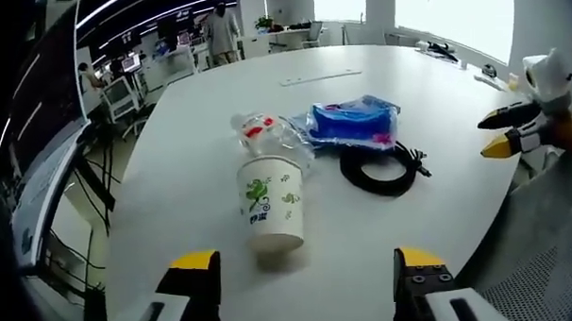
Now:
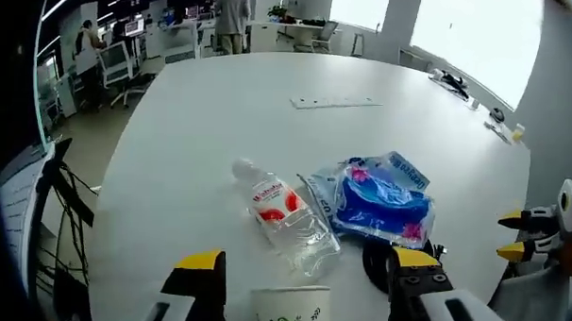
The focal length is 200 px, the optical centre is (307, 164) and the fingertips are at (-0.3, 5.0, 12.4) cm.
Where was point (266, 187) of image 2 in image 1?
[251, 118]
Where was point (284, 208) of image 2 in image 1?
[262, 124]
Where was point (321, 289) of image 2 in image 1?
[292, 164]
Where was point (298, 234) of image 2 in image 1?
[275, 140]
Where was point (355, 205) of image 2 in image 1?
[326, 125]
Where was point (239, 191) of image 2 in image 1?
[237, 138]
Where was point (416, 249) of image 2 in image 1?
[389, 150]
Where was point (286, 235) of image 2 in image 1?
[266, 143]
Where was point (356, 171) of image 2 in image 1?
[329, 108]
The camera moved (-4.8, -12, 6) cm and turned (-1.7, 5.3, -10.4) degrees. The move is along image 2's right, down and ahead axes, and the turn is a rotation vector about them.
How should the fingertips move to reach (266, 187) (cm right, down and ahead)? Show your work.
In image 1: (251, 118)
Lens distortion: small
With the camera's turn undone = (251, 118) rotated by (1.7, -5.3, 10.4) degrees = (240, 99)
Shift in y = 99 − 187 = -88 px
Pixels from centre = 99 − 164 = -65 px
Depth = (focal length × move down − pixels from centre × move ahead) / shift = (200 × (-12) − (-65) × 6) / (-88) = (-2400 − (-390)) / (-88) = -2010 / (-88) = 22.8 cm
Right of the camera = (x − centre x) × depth / focal length = (266 − 307) × 22.8 / 200 = -4.7 cm
Down from the camera = (y − centre y) × depth / focal length = (187 − 164) × 22.8 / 200 = 2.6 cm
Offset = (right, down, depth) − fingertips = (-4.7, 2.6, 22.8) − (-0.3, 5.0, 12.4) = (-4.4, -2.4, 10.4) cm
Between the fingers? no
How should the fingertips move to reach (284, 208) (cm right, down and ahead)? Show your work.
In image 1: (262, 124)
Lens distortion: small
With the camera's turn undone = (262, 124) rotated by (1.7, -5.3, 10.4) degrees = (251, 107)
Shift in y = 107 − 208 = -101 px
Pixels from centre = 107 − 164 = -57 px
Depth = (focal length × move down − pixels from centre × move ahead) / shift = (200 × (-12) − (-57) × 6) / (-101) = (-2400 − (-342)) / (-101) = -2058 / (-101) = 20.4 cm
Right of the camera = (x − centre x) × depth / focal length = (284 − 307) × 20.4 / 200 = -2.3 cm
Down from the camera = (y − centre y) × depth / focal length = (208 − 164) × 20.4 / 200 = 4.5 cm
Offset = (right, down, depth) − fingertips = (-2.3, 4.5, 20.4) − (-0.3, 5.0, 12.4) = (-2.0, -0.5, 8.0) cm
Between the fingers? no
